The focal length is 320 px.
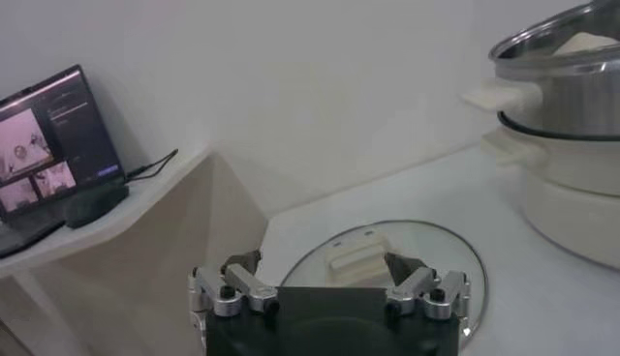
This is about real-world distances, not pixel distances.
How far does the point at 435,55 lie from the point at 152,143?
0.605 meters

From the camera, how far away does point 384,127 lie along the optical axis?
0.649 meters

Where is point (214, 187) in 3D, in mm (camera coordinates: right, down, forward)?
(-218, 17, 718)

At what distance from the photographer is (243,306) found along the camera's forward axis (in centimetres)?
15.1

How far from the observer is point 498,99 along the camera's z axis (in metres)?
0.297

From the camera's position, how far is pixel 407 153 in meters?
0.666

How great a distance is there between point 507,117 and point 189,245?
0.699 meters

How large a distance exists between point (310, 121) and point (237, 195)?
237 mm

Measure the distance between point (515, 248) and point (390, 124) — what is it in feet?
1.116

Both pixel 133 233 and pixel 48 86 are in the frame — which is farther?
pixel 133 233

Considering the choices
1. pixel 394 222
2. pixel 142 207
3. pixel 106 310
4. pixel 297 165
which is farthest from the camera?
pixel 106 310

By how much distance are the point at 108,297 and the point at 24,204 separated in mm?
310

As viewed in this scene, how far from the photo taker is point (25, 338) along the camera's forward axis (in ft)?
2.985

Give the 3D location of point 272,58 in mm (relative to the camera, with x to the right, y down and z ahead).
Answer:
(-75, -233, 612)

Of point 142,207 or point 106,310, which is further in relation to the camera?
point 106,310

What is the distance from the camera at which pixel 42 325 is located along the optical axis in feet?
2.917

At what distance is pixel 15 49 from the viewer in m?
0.638

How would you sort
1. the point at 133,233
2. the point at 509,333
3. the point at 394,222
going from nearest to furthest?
the point at 509,333 < the point at 394,222 < the point at 133,233

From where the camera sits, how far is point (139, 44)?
24.32 inches

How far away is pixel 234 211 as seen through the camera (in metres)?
0.737

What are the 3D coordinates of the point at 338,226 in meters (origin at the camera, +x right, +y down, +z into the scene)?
(0.048, 0.085, 0.570)

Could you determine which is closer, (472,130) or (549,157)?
(549,157)

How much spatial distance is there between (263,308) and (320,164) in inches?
21.61
